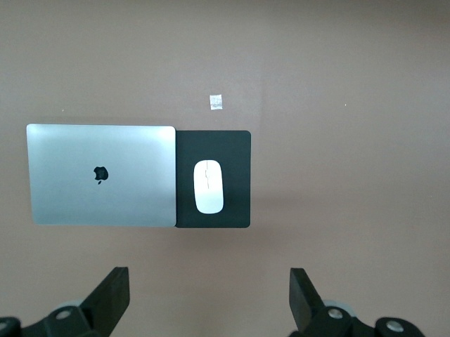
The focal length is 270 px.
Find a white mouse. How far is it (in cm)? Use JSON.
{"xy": [208, 189], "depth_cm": 56.6}
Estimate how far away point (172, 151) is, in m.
0.551
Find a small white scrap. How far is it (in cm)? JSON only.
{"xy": [214, 98], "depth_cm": 54.8}
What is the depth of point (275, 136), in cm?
55.9
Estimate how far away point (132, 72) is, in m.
0.541
